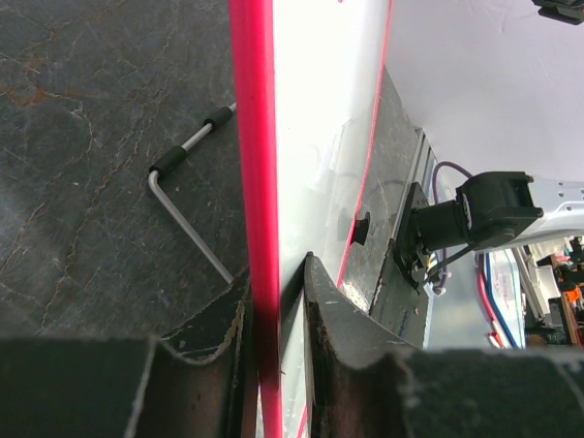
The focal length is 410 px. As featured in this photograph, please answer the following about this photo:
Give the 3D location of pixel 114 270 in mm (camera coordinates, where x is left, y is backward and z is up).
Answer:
(88, -198, -25)

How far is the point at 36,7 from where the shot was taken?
0.661 ft

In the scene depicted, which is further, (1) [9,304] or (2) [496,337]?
(2) [496,337]

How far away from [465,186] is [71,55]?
456 millimetres

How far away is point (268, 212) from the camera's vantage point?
0.085 metres

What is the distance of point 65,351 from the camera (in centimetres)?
3.4

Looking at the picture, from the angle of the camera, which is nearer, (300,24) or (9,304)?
(300,24)

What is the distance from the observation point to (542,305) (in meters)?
1.406

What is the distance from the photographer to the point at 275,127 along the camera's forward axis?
0.251 feet

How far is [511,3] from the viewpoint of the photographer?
2.103 ft

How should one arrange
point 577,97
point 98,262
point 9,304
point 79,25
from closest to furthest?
point 9,304 → point 98,262 → point 79,25 → point 577,97

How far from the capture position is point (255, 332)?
0.104 meters

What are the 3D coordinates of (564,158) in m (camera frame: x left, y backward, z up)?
(-0.513, -0.760, 0.114)

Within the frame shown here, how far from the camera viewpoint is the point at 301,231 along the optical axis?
13.3cm

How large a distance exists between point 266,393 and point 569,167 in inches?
33.58

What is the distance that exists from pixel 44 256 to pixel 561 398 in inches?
7.54

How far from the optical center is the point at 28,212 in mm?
173

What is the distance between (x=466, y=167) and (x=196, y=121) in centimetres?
69.8

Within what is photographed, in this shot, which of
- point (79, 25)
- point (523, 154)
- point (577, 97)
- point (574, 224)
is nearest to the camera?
point (79, 25)

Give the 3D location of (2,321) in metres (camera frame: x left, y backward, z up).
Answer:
(0.112, -0.155, -0.040)

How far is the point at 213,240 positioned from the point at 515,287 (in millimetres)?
1059

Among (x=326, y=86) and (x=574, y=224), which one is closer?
(x=326, y=86)

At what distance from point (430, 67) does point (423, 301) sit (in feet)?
1.437
